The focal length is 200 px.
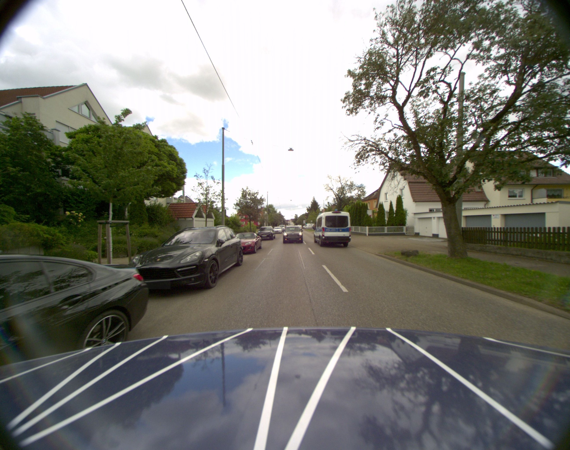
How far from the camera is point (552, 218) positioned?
449 inches

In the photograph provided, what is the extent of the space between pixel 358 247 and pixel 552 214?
10624 mm

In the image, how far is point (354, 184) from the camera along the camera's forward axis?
25.9 meters

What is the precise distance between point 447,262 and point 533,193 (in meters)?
30.4

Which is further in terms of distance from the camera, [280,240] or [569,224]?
[280,240]

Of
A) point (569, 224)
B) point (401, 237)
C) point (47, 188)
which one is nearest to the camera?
point (47, 188)

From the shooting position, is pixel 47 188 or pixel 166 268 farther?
pixel 47 188

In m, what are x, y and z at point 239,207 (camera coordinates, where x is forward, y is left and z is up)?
(26.17, 6.09, 2.64)

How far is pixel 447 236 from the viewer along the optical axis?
7.60 m

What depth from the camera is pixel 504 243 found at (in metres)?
8.44

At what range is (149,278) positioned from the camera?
175 inches

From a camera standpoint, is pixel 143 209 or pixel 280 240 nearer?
pixel 143 209

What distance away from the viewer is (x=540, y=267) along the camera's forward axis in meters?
6.71

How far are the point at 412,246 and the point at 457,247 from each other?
665 cm

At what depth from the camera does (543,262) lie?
7.13m

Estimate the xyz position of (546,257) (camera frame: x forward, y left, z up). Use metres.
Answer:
(7.05, -9.17, -1.08)

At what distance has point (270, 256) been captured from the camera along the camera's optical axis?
1102cm

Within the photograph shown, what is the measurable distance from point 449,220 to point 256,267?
7603mm

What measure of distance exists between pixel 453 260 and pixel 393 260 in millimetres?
2182

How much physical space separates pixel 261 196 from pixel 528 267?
81.9ft

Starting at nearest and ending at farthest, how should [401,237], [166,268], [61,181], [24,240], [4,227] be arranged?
[166,268] < [24,240] < [4,227] < [61,181] < [401,237]

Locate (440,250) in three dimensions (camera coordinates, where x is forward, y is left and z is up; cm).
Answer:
(1133, -875, -131)

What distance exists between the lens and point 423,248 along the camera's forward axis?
1214 cm
